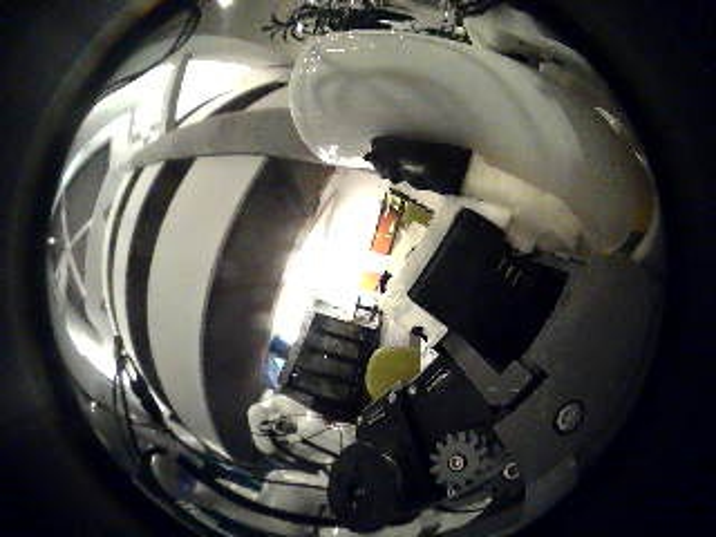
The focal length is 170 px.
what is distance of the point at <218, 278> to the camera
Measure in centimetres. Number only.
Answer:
146.3
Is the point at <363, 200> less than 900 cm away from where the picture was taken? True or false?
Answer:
True
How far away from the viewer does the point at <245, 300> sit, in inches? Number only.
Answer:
80.4
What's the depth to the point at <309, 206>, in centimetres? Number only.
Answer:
310.2
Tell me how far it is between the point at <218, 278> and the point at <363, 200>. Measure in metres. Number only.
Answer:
5.345
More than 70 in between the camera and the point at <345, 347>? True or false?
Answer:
True
